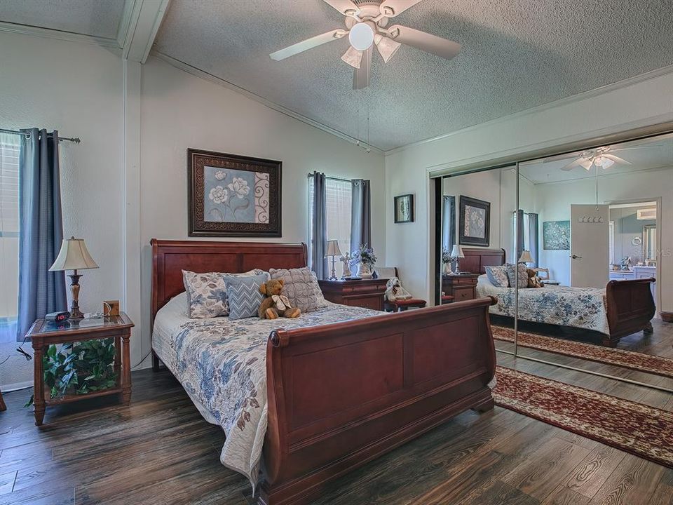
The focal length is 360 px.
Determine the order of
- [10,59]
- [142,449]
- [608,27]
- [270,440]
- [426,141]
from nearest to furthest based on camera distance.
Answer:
[270,440] → [142,449] → [608,27] → [10,59] → [426,141]

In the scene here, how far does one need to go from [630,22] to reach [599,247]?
1.97m

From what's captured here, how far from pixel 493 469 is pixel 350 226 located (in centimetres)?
370

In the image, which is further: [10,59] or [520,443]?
[10,59]

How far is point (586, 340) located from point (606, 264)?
1049 millimetres

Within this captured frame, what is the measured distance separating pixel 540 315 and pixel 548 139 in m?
1.97

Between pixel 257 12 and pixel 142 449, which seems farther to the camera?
pixel 257 12

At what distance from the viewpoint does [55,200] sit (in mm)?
3193

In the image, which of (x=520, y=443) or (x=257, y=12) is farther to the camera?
(x=257, y=12)

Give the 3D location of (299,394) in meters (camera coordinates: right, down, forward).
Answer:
(-0.18, 0.68, 1.76)

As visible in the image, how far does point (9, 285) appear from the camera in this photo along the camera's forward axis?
3154 millimetres

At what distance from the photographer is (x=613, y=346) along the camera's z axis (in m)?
3.91

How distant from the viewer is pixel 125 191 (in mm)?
3607

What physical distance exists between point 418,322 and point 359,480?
3.11ft

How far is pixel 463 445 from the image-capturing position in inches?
89.7

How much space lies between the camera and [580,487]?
190 cm

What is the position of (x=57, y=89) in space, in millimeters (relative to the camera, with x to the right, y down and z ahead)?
(-2564, -1496, 3350)

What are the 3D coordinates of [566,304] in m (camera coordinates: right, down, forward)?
(2.58, 0.59, 4.09)

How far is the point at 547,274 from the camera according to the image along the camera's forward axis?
13.4 ft

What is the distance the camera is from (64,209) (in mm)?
3365

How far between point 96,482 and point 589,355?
4.47 meters

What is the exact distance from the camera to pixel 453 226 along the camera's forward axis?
196 inches

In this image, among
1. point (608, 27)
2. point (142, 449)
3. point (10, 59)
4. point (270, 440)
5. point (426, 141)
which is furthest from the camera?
point (426, 141)
